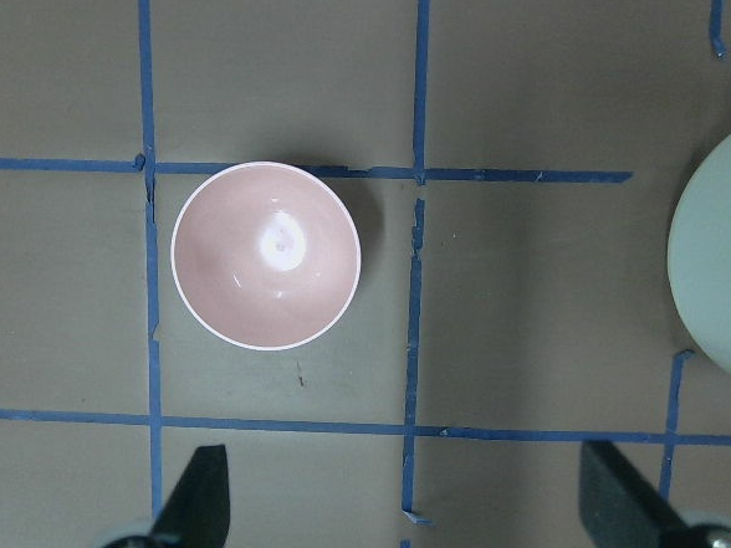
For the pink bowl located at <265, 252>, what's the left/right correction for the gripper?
Left by 9.3 cm.
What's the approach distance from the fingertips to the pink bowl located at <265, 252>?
Approximately 35.8 cm.
